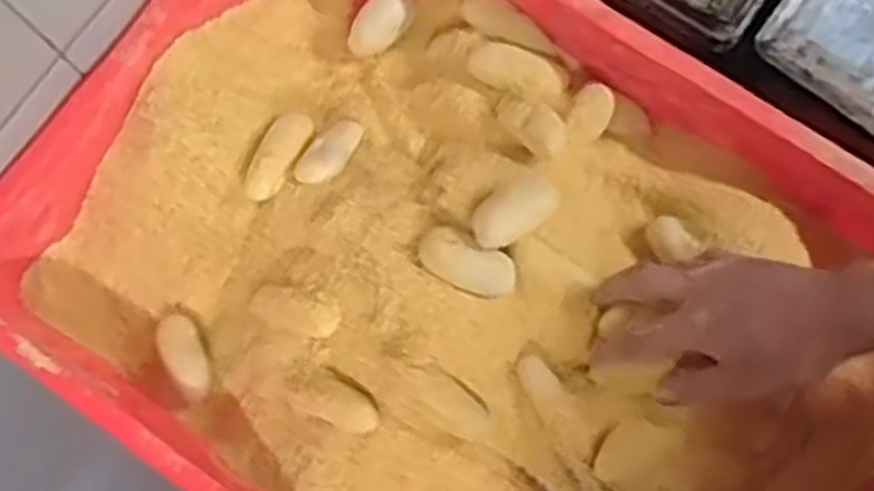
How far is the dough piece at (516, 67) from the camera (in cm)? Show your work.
Opposite edges: (467, 57), (566, 82)
True size ~ 7.4 cm
Apparent size = sqrt((566 - 467)**2 + (82 - 57)**2) = 102 px
Focal length ~ 890 px
Depth = focal length * true size / apparent size = 890 * 7.4 / 102 = 64.6 cm
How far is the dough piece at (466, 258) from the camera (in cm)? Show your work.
Opposite edges: (419, 242), (515, 286)
True size ~ 6.8 cm
Apparent size = sqrt((515 - 419)**2 + (286 - 242)**2) = 106 px
Depth = focal length * true size / apparent size = 890 * 6.8 / 106 = 57.1 cm
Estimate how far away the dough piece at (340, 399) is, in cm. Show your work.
Opposite edges: (294, 387), (378, 426)
True size ~ 6.0 cm
Apparent size = sqrt((378 - 294)**2 + (426 - 387)**2) = 93 px
Depth = focal length * true size / apparent size = 890 * 6.0 / 93 = 57.4 cm
